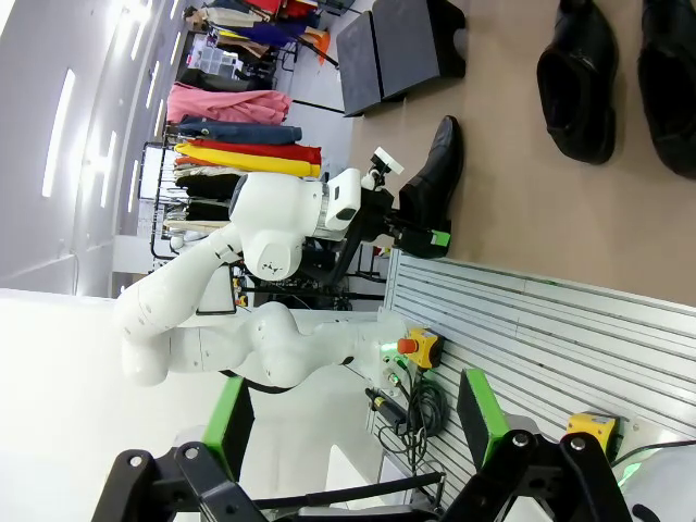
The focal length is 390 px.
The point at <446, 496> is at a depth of 842 millimetres.
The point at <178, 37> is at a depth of 5757 millimetres.
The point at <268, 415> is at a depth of 1969 millimetres.
